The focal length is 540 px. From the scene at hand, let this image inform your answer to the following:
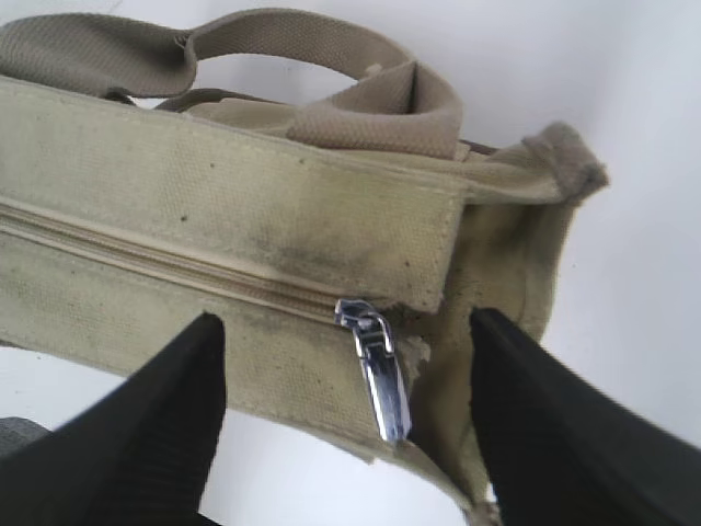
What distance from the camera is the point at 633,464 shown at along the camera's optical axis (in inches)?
2.59

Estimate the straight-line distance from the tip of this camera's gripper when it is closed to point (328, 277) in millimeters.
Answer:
35

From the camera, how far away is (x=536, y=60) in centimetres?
30.7

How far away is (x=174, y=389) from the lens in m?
0.090

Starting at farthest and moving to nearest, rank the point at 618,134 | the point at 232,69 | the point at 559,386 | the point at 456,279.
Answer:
the point at 232,69
the point at 618,134
the point at 456,279
the point at 559,386

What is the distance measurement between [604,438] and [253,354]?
10.9 centimetres

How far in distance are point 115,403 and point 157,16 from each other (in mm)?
340

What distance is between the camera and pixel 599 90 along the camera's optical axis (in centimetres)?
30.1

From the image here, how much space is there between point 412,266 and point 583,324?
0.703 feet

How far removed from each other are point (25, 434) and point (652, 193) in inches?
18.73

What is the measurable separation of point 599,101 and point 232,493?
0.352 meters

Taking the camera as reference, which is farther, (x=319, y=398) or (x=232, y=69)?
(x=232, y=69)

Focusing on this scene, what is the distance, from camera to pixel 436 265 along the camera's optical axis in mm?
143

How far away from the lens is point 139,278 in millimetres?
168

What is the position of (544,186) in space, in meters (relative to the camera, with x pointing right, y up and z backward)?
(0.050, 0.015, -0.140)

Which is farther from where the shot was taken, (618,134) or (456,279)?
(618,134)

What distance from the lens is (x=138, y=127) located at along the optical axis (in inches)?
6.41

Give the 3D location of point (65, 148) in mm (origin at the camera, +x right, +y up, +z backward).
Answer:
(-90, 30, -169)

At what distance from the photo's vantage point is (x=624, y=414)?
0.079 m

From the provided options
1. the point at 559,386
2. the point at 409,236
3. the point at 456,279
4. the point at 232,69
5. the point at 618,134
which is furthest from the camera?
the point at 232,69

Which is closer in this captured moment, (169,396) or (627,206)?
(169,396)

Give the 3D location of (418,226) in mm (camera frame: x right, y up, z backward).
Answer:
(18, 5, -144)

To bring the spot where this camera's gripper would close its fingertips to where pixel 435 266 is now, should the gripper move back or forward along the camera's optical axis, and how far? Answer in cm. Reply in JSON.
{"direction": "forward", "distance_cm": 2.2}

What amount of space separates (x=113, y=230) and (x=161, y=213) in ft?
0.059

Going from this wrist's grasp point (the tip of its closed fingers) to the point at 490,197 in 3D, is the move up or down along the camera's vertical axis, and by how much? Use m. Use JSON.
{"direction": "up", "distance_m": 0.037}

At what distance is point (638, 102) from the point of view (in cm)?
29.7

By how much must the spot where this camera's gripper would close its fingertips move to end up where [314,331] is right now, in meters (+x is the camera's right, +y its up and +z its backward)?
(-0.010, 0.000, -0.034)
